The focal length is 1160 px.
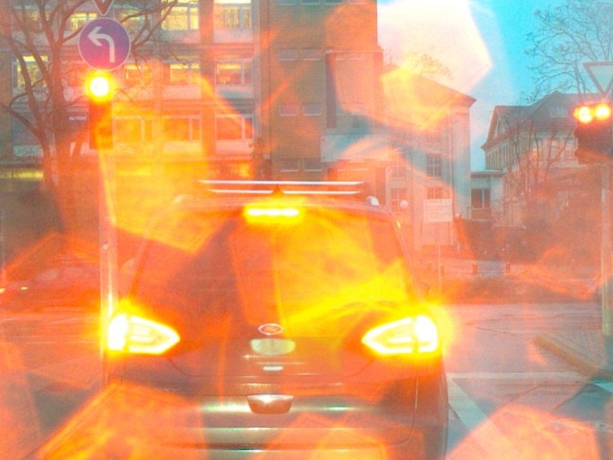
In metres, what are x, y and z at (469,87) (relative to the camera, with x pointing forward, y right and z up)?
(16.56, 2.34, 1.96)

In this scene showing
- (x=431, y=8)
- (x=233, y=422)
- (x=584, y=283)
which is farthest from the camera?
(x=431, y=8)

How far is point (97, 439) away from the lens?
18.0 ft

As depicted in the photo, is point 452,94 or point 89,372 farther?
point 452,94

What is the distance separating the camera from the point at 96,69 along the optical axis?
13416 millimetres

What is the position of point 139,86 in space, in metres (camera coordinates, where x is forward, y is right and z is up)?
(13.55, -1.94, 1.59)

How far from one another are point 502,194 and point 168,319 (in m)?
8.41

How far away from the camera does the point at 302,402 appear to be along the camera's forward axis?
5470mm

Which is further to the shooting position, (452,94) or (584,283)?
(452,94)

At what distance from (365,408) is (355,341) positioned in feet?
1.02

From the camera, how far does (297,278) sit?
18.2 ft

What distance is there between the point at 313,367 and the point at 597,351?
8.38 metres

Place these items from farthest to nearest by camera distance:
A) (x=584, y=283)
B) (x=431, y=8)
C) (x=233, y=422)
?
1. (x=431, y=8)
2. (x=584, y=283)
3. (x=233, y=422)

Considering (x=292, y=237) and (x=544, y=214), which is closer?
(x=292, y=237)

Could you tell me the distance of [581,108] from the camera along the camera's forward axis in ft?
43.4

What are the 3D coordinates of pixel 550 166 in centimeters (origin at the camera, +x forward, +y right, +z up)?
(1330, 282, 71)

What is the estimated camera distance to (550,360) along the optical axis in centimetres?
1327

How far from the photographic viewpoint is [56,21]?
13330 mm

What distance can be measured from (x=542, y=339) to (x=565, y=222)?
132 centimetres

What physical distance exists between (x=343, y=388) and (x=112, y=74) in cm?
867

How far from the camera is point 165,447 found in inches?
218

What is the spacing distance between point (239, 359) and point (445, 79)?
11.7 metres

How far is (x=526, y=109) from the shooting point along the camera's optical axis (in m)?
13.4
